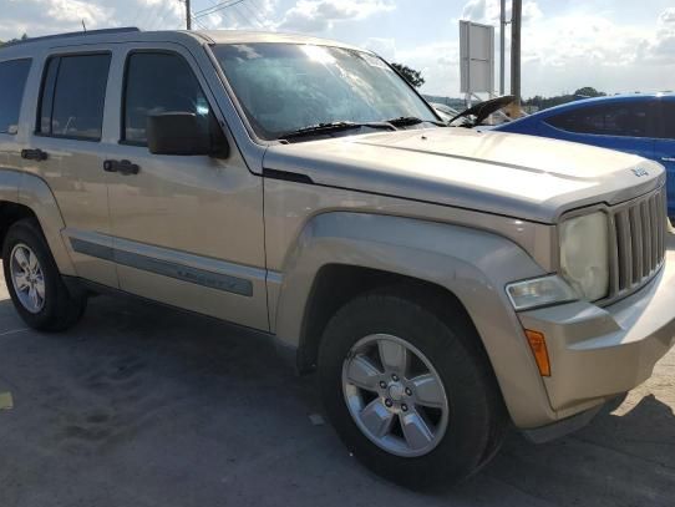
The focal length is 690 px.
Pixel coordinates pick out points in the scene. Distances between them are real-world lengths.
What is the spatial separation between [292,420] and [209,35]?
83.6 inches

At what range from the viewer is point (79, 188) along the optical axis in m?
4.35

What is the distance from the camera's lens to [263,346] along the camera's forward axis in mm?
4758

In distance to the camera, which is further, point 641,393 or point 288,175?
point 641,393

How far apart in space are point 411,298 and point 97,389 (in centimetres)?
227

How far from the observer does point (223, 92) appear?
3.47 metres

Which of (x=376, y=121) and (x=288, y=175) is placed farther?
(x=376, y=121)

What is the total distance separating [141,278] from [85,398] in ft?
2.49

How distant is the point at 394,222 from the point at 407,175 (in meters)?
0.20

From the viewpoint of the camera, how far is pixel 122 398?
157 inches

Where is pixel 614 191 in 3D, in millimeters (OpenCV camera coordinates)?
(1113, -250, 2786)

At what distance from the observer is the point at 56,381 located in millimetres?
4255

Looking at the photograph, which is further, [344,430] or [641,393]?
[641,393]

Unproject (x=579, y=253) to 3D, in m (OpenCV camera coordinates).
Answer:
(0.91, 0.00, 2.62)

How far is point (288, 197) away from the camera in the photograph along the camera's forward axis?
3.16 meters

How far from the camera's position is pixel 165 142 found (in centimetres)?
325

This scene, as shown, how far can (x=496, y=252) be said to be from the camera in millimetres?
2532

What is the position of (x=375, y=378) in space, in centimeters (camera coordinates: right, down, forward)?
(16, 54, 297)

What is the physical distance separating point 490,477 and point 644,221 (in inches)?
52.0

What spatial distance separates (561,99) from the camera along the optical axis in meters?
14.3

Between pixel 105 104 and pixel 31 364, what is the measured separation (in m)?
1.79
